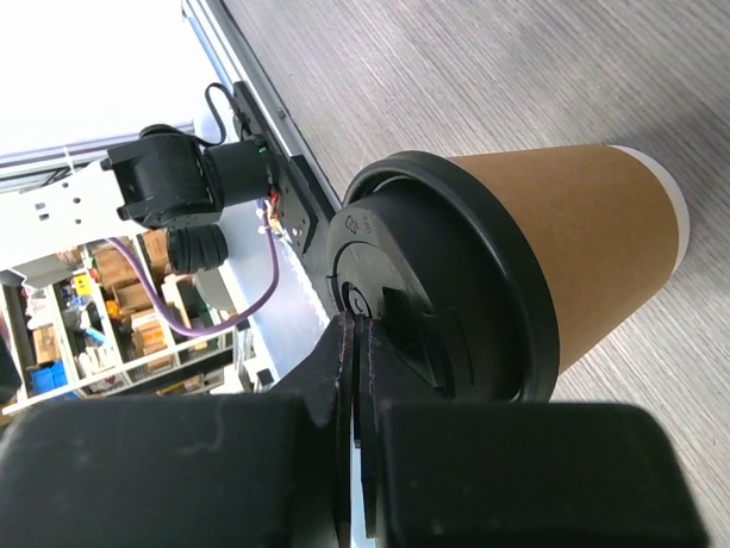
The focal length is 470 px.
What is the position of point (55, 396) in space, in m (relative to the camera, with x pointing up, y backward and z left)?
(-0.888, -3.390, 2.254)

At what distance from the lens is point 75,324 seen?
363.7 cm

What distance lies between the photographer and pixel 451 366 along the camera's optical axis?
0.354 feet

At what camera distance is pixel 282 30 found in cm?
38.8

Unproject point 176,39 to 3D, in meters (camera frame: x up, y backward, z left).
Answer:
(0.339, -0.669, 0.272)

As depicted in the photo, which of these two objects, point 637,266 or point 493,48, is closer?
point 637,266

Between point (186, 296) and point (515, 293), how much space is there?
13.320ft

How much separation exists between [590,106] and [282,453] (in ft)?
0.61

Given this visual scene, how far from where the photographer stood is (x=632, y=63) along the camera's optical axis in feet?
0.52

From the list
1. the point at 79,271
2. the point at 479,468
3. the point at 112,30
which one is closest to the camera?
the point at 479,468

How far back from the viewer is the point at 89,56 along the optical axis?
630 mm

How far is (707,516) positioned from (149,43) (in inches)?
30.43

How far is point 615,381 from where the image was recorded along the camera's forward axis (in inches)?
8.12

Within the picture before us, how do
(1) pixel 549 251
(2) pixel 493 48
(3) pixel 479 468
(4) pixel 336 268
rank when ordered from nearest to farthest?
1. (3) pixel 479 468
2. (1) pixel 549 251
3. (4) pixel 336 268
4. (2) pixel 493 48

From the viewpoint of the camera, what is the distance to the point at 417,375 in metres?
0.09

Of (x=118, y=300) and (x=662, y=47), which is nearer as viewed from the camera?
(x=662, y=47)

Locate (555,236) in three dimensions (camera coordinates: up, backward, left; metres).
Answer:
(0.009, -0.116, -0.048)

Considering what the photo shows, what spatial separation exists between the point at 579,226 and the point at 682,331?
8.8 centimetres

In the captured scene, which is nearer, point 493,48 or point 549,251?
point 549,251

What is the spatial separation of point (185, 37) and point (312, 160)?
0.39m

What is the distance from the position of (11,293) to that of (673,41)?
173.81 inches

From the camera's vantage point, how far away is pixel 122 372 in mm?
3616

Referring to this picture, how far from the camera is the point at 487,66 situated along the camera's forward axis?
21.3 cm
